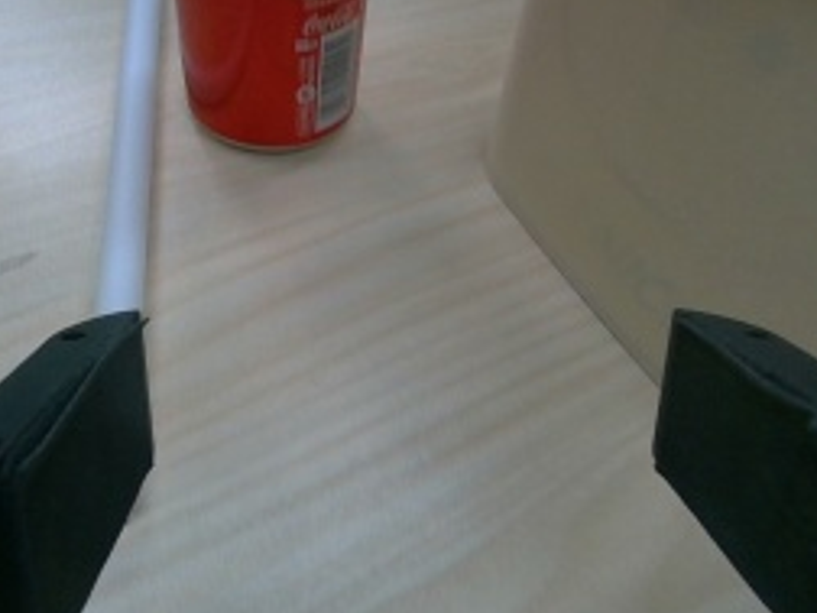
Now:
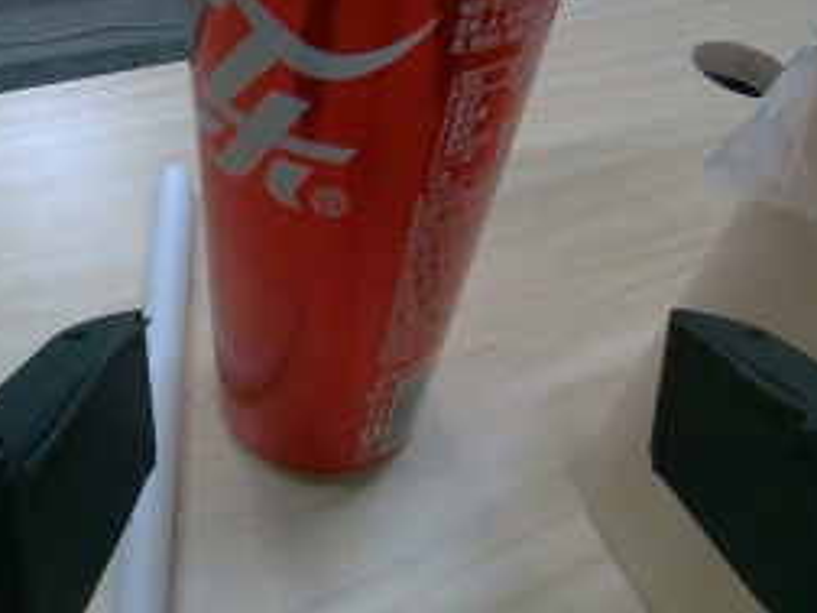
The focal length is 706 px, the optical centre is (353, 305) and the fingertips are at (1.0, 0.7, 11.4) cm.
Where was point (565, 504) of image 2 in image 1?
[472, 174]
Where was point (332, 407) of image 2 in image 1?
[273, 82]
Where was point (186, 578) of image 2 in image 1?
[161, 217]
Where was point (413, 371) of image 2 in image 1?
[335, 24]
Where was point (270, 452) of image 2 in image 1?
[228, 135]
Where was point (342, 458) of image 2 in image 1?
[285, 132]
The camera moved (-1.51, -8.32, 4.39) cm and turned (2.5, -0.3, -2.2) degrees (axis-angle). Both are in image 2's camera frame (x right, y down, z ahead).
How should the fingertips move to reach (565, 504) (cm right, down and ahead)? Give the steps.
Same point in image 1: (472, 174)
Lens distortion: small
Without the rotation = (472, 174) rotated by (-2.5, 0.3, 2.2) degrees = (479, 210)
Shift in y = 210 − 504 = -294 px
Pixels from centre = 210 − 305 = -95 px
Depth = (focal length × move down − pixels from centre × move ahead) ÷ shift = (706 × (-8.32) − (-95) × 4.39) ÷ (-294) = (-5873.92 − (-417.05)) ÷ (-294) = -5456.87 ÷ (-294) = 18.6 cm
Right of the camera = (x − centre x) × depth ÷ focal length = (565 − 353) × 18.6 ÷ 706 = 5.6 cm
Down from the camera = (y − centre y) × depth ÷ focal length = (504 − 305) × 18.6 ÷ 706 = 5.2 cm
From the fingertips = (right, down, depth) − fingertips = (5.6, 5.2, 18.6) − (1.0, 0.7, 11.4) = (4.6, 4.5, 7.2) cm
Between the fingers? no
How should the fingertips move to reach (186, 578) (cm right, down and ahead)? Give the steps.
Same point in image 1: (161, 217)
Lens distortion: small
Without the rotation = (161, 217) rotated by (-2.5, 0.3, 2.2) degrees = (169, 241)
Shift in y = 241 − 578 = -337 px
Pixels from centre = 241 − 305 = -64 px
Depth = (focal length × move down − pixels from centre × move ahead) ÷ shift = (706 × (-8.32) − (-64) × 4.39) ÷ (-337) = (-5873.92 − (-280.96)) ÷ (-337) = -5592.96 ÷ (-337) = 16.6 cm
Right of the camera = (x − centre x) × depth ÷ focal length = (186 − 353) × 16.6 ÷ 706 = -3.9 cm
Down from the camera = (y − centre y) × depth ÷ focal length = (578 − 305) × 16.6 ÷ 706 = 6.4 cm
From the fingertips = (right, down, depth) − fingertips = (-3.9, 6.4, 16.6) − (1.0, 0.7, 11.4) = (-4.9, 5.7, 5.2) cm
Between the fingers? no
